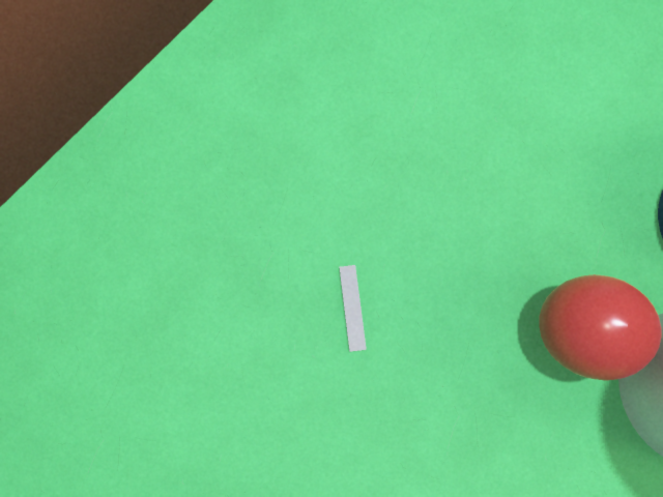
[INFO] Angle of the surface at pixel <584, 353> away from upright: 38 degrees
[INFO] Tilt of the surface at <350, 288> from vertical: 90 degrees
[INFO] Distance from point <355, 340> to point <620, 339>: 16.1 centimeters
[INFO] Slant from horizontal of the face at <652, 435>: 89 degrees
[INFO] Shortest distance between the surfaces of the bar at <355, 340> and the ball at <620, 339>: 11.8 centimeters
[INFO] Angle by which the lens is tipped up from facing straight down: 11 degrees
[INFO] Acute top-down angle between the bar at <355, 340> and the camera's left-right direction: 83 degrees
